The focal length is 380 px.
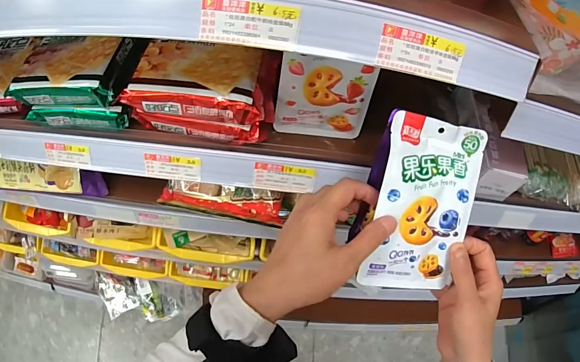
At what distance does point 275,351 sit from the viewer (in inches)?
12.23

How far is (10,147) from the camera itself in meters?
0.372

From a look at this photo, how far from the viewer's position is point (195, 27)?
9.00 inches

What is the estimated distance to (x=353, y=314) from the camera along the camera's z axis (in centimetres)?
132.5

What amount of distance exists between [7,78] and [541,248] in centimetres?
103.7

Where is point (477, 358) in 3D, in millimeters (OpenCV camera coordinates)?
(170, 165, 288)

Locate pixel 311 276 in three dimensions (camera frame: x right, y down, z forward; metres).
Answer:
(0.015, 0.070, 0.271)

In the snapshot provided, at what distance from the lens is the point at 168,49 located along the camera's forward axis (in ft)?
1.132

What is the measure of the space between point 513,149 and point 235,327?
16.43 inches

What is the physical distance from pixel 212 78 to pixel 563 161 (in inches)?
19.91

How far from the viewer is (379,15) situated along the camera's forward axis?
0.227 metres

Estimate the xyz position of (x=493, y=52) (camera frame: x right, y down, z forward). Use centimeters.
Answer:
(15.0, -9.6, 23.8)

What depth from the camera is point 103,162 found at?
0.389m

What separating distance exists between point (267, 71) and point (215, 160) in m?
0.107

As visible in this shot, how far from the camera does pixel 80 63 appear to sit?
0.318m

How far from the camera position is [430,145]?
30.7 centimetres
